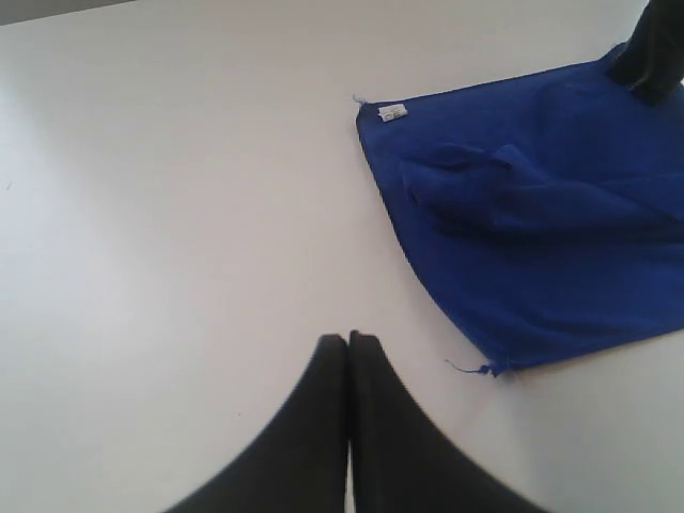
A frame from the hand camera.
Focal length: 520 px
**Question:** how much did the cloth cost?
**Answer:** can't tell from the photo

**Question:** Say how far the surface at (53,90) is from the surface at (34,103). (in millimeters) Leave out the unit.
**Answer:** 26

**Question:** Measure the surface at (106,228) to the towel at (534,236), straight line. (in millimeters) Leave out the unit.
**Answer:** 370

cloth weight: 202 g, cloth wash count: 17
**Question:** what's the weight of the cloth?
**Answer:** 202 g

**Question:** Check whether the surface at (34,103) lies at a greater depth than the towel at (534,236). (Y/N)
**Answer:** Y

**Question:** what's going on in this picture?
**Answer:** a blue cloth with a fold across it lies on a plain white tabletop, with a dark gripper poking in at the bottom and another dark object at the top right.

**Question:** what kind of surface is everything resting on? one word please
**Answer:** table

